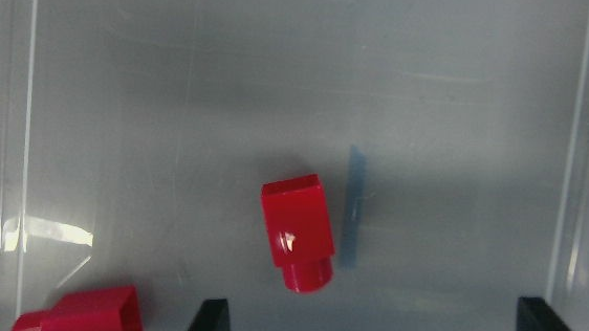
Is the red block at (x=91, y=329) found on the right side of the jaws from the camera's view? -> Nope
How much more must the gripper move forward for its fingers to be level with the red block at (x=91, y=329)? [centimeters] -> 7.1 centimeters
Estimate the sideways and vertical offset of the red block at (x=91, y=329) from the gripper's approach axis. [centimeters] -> Left: 13.2 centimeters and down: 4.6 centimeters
